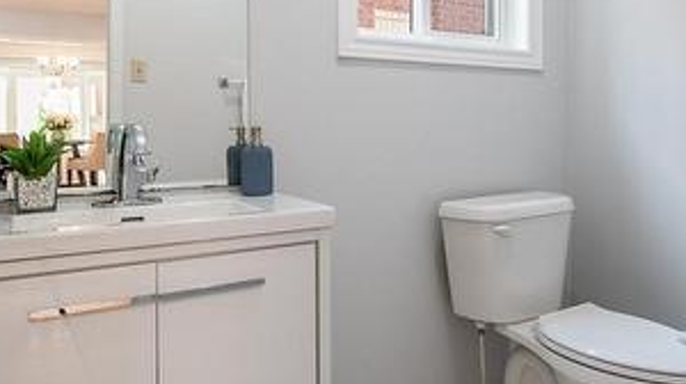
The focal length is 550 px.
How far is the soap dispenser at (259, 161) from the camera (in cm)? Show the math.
Edge pixels: (257, 126), (257, 197)
True size ≈ 18.8 cm
Apparent size = 197 - 126 = 71 px
Depth = focal length · true size / apparent size = 550 · 18.8 / 71 = 145.6 cm
